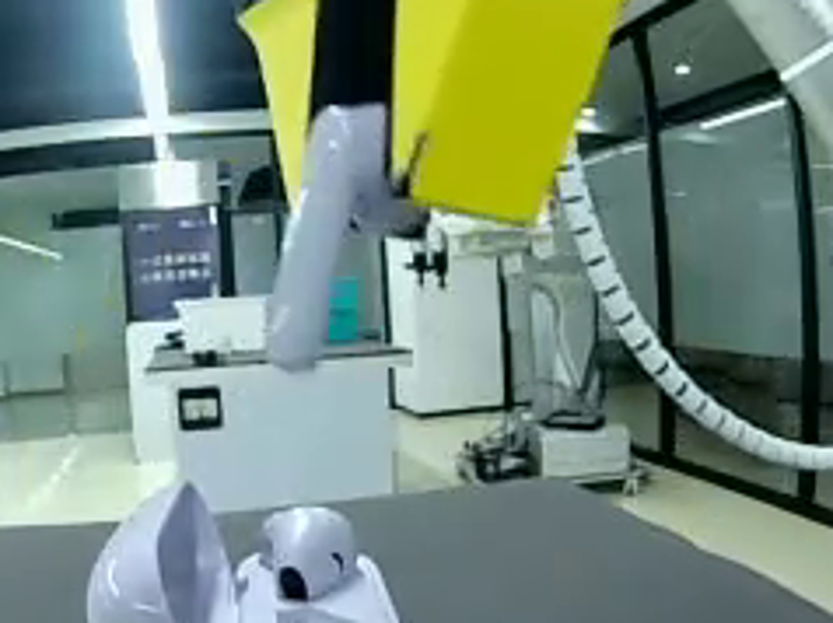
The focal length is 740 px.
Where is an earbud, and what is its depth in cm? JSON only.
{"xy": [309, 554], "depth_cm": 11.2}
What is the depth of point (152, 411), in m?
3.728
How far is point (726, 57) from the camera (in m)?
2.588
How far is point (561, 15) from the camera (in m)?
0.065
